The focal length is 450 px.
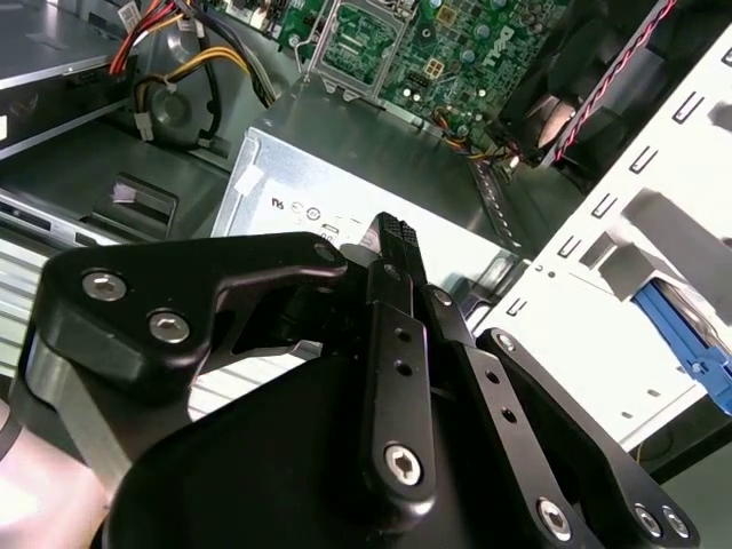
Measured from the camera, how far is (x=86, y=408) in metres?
0.067

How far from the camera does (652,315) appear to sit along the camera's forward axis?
1.120 ft

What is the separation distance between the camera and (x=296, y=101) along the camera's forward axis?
0.817 feet

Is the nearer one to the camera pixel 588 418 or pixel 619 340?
pixel 588 418

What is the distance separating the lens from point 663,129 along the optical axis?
0.554ft

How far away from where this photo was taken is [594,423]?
9.9 cm

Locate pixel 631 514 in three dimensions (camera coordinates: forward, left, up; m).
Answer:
(0.076, -0.046, -0.041)

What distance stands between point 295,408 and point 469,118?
0.291 metres

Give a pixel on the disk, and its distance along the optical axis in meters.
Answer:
(685, 336), 0.308 meters

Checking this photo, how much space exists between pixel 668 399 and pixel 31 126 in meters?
0.600

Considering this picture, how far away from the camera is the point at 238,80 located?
0.326 metres

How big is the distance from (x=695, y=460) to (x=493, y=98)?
6.867 feet

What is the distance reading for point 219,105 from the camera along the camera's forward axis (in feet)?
1.099

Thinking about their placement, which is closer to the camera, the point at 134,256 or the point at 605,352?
the point at 134,256

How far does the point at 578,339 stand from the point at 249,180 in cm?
37.3

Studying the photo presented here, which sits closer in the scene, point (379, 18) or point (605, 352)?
point (379, 18)

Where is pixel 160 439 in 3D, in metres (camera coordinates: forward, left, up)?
(0.065, 0.030, -0.024)

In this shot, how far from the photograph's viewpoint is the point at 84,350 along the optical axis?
0.068 metres
